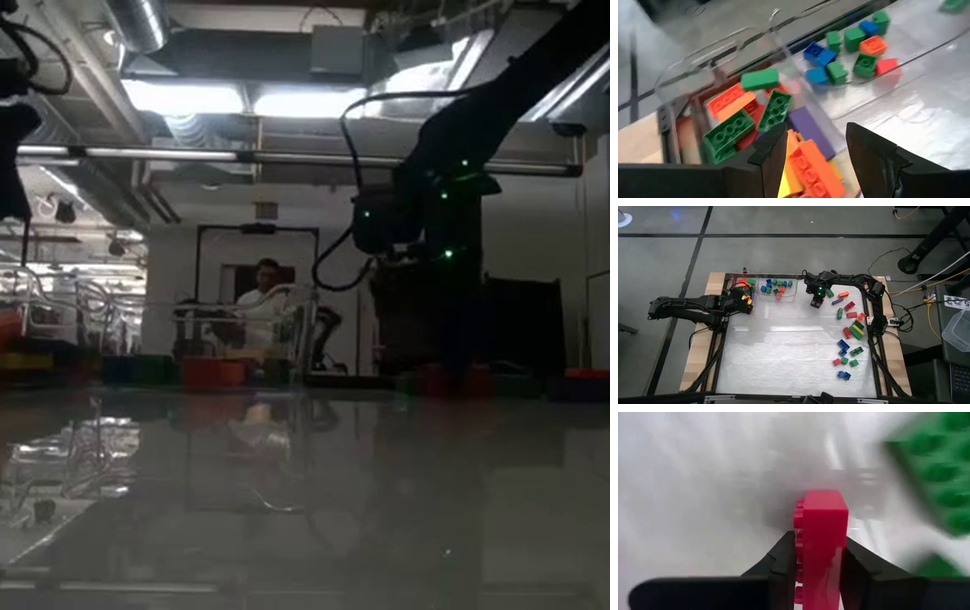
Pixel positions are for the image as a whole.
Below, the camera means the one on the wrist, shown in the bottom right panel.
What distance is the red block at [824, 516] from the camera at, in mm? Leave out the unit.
76
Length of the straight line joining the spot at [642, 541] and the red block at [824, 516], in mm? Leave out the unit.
123
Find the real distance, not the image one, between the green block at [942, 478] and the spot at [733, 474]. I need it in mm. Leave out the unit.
115
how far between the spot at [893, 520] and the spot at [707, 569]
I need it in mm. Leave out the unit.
129
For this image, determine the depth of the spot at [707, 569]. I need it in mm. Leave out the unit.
125
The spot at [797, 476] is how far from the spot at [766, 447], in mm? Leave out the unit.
24
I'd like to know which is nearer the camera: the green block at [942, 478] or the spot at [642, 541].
green block at [942, 478]
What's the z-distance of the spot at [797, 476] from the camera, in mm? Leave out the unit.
103
